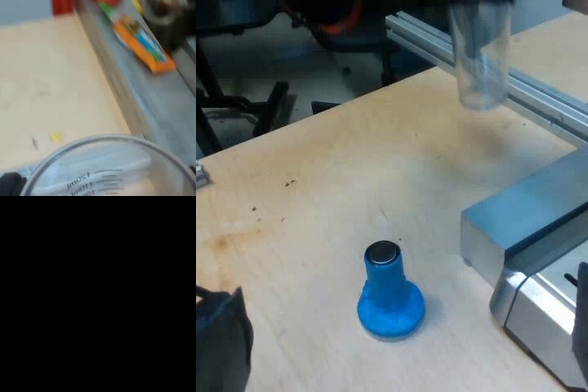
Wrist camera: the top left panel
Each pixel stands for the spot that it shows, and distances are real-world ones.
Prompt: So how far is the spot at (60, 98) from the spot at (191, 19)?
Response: 156 millimetres

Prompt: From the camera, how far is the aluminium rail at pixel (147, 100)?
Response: 318 millimetres

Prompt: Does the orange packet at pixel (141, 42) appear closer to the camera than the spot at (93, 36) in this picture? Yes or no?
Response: yes

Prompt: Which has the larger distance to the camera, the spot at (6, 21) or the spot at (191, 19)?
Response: the spot at (6, 21)

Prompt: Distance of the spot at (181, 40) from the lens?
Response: 366 millimetres

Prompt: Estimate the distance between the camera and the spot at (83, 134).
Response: 355 millimetres

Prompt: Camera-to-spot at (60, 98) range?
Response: 392 millimetres

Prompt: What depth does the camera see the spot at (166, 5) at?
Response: 388 millimetres

